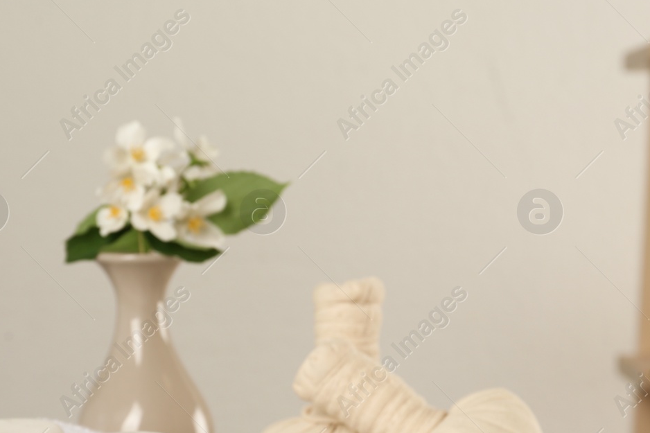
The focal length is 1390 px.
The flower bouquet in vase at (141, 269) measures 14cm across.
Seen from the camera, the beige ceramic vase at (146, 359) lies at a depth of 92cm.
